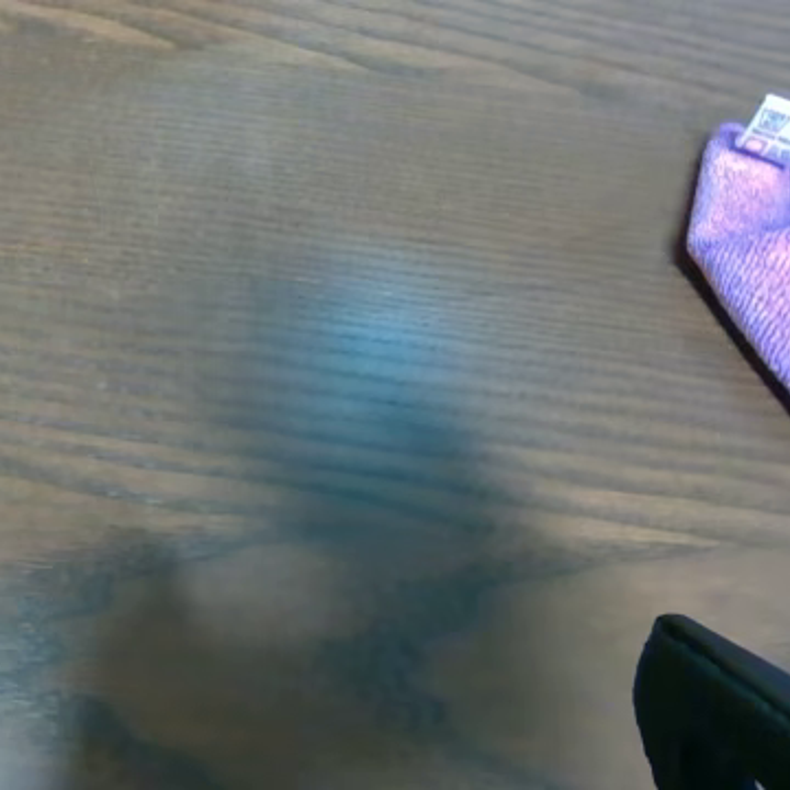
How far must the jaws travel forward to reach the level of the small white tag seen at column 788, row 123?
210 millimeters.
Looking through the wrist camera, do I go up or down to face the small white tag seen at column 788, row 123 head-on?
Up.
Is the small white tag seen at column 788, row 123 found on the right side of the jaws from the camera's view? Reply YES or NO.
YES.
